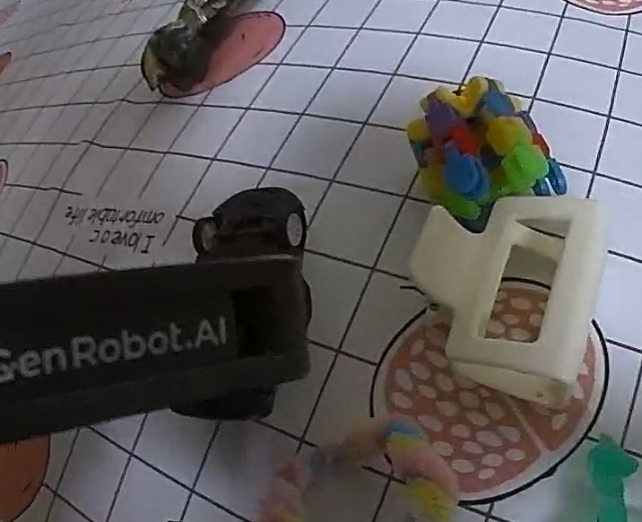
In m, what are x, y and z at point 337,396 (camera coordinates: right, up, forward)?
(0.005, -0.040, 0.161)

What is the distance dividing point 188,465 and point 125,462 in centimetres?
2.8

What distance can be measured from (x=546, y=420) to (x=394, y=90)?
14.3 cm

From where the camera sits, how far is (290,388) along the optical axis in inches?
6.60

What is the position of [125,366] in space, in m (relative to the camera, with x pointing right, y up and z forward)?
(-0.028, -0.014, 0.074)

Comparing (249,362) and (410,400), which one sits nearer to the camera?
(249,362)

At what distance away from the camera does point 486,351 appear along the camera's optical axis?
0.13 metres

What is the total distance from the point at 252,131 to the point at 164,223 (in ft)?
0.17

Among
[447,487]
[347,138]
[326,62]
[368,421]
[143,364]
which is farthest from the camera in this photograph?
[326,62]

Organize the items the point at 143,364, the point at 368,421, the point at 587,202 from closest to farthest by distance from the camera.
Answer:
the point at 143,364 < the point at 587,202 < the point at 368,421

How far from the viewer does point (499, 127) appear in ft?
0.49

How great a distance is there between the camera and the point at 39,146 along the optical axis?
299 millimetres

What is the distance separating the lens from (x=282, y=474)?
5.77 inches

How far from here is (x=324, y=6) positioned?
0.876 ft

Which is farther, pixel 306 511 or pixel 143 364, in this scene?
pixel 306 511

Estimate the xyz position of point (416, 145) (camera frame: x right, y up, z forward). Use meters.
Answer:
(0.029, 0.037, 0.170)

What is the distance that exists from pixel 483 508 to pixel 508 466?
0.044 feet

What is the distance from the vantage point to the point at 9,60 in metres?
0.40

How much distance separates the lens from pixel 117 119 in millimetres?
277

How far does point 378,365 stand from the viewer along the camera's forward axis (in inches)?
6.36

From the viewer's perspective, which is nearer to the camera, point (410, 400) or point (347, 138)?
point (410, 400)

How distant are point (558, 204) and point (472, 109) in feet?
0.13

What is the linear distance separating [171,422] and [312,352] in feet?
0.18
